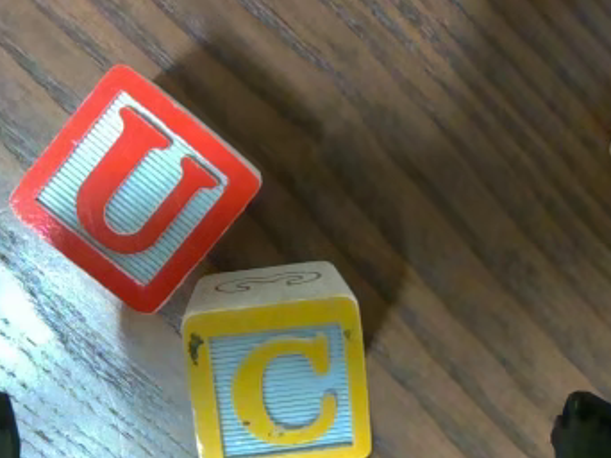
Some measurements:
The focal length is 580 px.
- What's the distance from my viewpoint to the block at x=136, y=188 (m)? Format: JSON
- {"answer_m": 0.093}
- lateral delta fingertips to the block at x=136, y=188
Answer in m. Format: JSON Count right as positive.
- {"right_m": -0.022}
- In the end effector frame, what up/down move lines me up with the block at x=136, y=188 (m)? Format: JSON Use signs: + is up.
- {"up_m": 0.036}
